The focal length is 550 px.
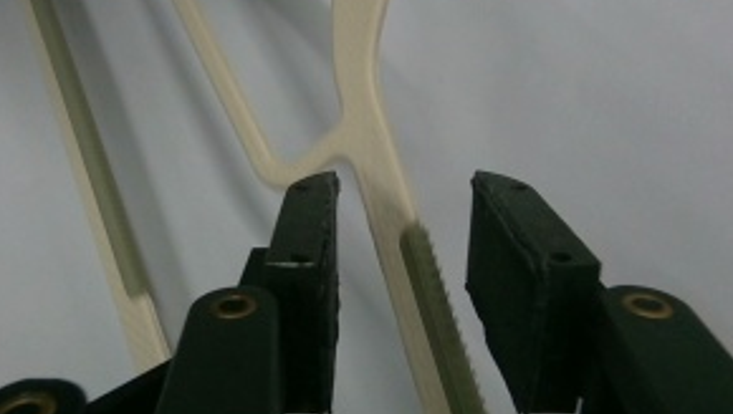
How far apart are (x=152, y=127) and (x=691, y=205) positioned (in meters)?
0.167

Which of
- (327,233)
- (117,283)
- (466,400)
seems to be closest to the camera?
(327,233)

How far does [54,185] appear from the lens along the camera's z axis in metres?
0.168

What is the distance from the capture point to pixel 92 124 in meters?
0.176

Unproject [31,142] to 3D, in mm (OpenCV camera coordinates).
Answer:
(-108, -21, 174)

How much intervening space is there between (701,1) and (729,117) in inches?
1.90

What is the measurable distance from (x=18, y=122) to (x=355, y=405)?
0.462 feet

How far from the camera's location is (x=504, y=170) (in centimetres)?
16.8

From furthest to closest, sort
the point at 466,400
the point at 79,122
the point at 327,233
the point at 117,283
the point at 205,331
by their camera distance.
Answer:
the point at 79,122 > the point at 117,283 > the point at 466,400 > the point at 327,233 > the point at 205,331

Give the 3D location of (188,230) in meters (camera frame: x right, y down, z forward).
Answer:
(-0.053, 0.007, 0.162)

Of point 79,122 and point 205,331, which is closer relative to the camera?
point 205,331

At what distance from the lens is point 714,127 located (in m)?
0.173

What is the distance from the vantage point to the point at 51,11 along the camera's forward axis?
0.195m

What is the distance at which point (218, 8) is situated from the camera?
0.638 ft

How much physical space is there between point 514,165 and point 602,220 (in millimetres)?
30

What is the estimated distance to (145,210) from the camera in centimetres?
16.4

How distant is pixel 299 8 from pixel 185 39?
41 millimetres

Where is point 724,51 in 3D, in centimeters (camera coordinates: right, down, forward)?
(12.1, -5.3, 18.4)

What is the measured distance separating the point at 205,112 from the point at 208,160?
0.018 metres

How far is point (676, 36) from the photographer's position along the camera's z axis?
0.614 feet

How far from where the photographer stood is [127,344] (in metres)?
0.149

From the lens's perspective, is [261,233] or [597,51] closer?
[261,233]

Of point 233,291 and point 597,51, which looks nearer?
point 233,291
